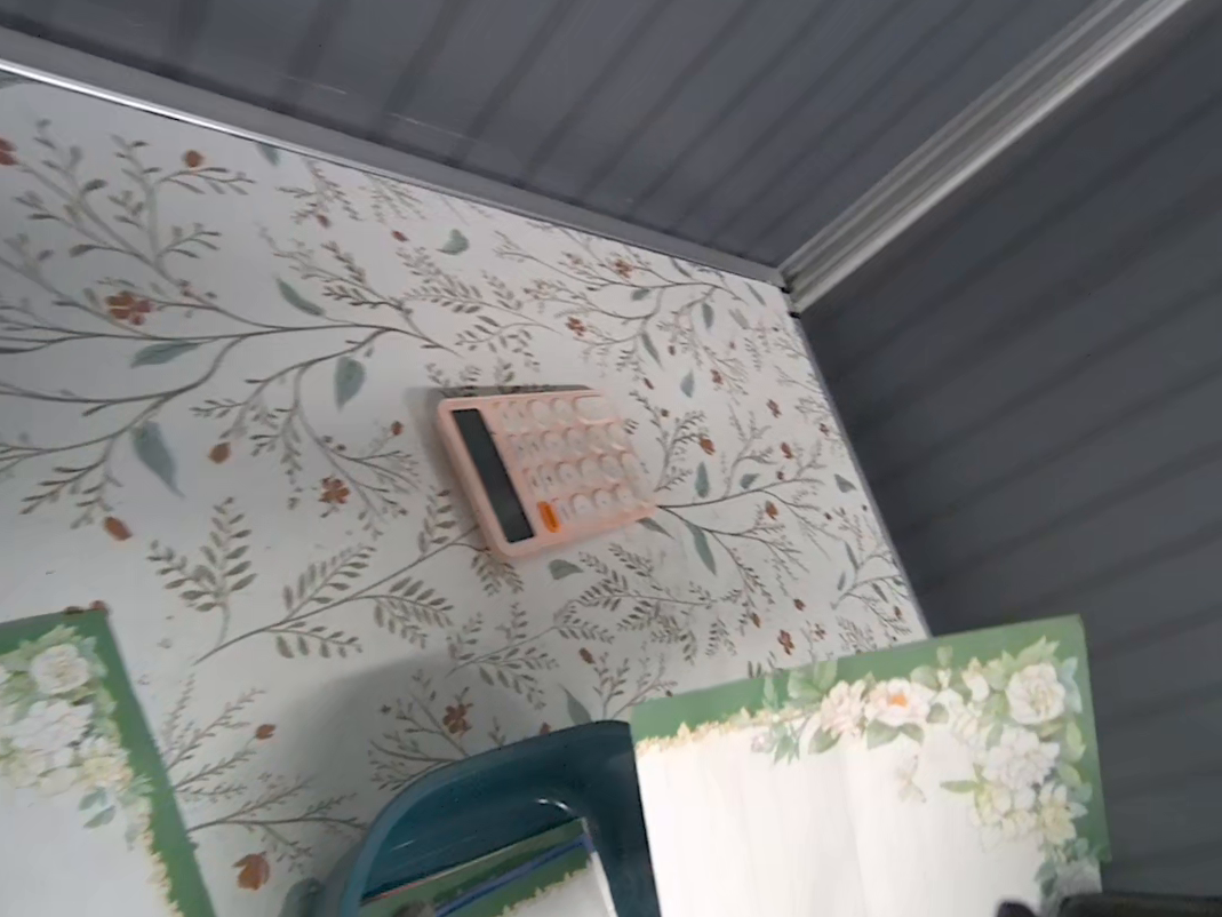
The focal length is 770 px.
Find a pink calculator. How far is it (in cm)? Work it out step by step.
Location: (545, 460)
Endpoints: (522, 392), (572, 541)
Size in the image = sqrt((572 - 522)^2 + (541 - 392)^2) = 157 px
Real size: about 8.7 cm
Distance from the camera = focal length * real size / size in the image = 770 * 8.7 / 157 = 42.7 cm
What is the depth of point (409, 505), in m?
0.38
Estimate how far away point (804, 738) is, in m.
0.20
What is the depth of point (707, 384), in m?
0.61
